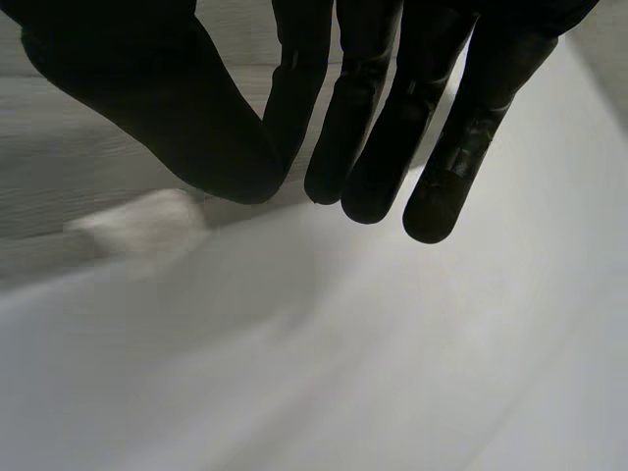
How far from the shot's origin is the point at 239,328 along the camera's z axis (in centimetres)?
21.3

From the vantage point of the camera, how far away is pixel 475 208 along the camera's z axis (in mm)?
338

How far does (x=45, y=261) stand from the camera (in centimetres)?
18.1

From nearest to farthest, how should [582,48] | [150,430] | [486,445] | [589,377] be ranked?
[150,430] < [486,445] < [589,377] < [582,48]

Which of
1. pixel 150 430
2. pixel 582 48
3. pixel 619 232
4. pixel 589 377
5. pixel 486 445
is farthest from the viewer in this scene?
pixel 582 48

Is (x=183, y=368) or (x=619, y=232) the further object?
(x=619, y=232)

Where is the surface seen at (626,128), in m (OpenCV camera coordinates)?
(0.496, -0.164, 0.602)

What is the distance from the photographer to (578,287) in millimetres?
379

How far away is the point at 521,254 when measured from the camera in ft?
1.148

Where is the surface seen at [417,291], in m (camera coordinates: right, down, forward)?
(0.077, 0.043, 0.277)

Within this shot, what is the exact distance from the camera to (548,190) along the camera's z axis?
0.410m

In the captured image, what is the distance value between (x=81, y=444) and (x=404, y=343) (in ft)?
0.622

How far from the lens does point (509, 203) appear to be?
0.367m

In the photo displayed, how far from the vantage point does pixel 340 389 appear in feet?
0.760

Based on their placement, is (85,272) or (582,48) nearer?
(85,272)

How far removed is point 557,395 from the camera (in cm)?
31.8

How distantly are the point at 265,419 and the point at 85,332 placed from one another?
4.02 inches

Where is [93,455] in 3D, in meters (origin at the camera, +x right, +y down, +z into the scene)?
(-0.099, 0.102, 0.174)

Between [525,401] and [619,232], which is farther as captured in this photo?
[619,232]

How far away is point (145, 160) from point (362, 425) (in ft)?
0.656

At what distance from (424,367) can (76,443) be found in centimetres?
20.5

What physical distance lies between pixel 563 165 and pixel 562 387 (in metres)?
0.260

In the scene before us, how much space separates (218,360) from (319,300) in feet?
0.227
